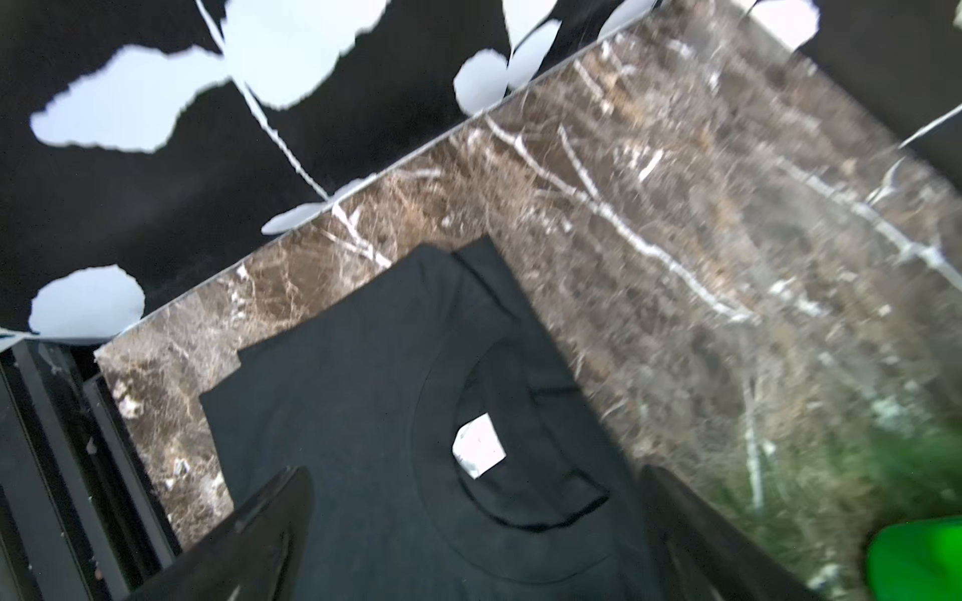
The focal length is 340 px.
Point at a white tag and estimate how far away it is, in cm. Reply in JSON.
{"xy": [476, 449], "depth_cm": 22.7}
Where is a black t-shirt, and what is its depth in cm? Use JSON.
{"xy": [352, 397], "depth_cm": 22.7}
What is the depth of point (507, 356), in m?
0.248
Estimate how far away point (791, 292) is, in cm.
29.7
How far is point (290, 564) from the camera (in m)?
0.084
